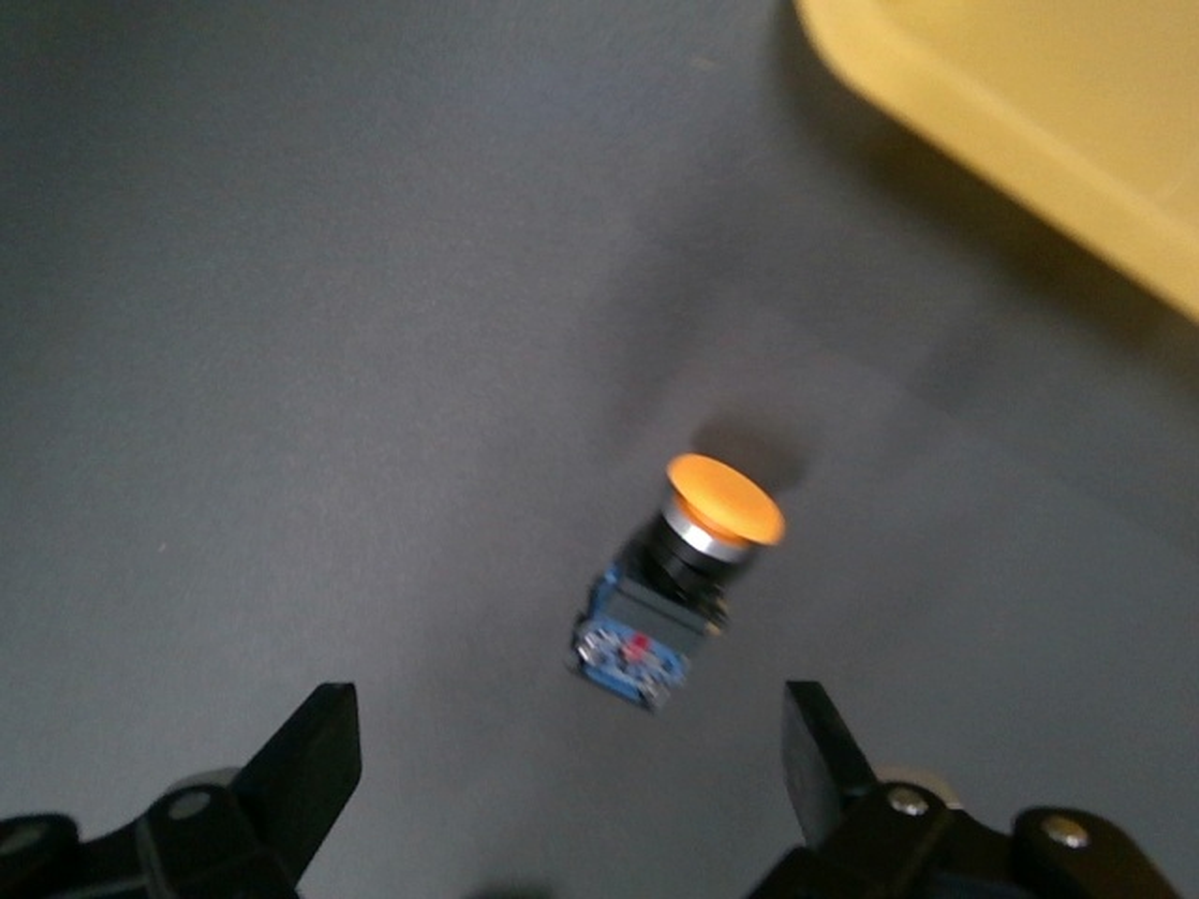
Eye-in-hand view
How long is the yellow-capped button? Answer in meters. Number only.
0.039
